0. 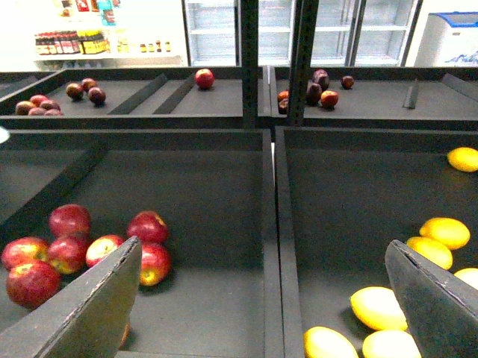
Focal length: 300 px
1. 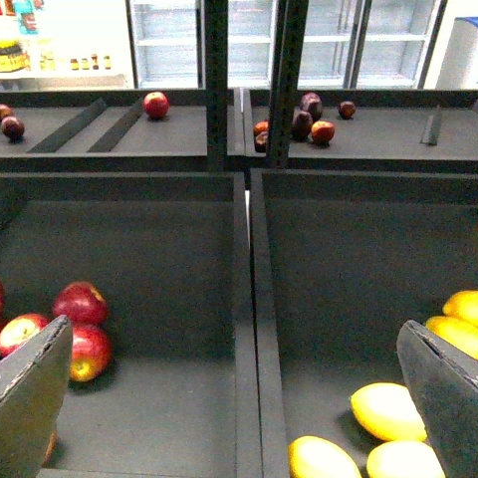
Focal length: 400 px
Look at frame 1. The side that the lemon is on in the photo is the right.
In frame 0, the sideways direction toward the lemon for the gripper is right.
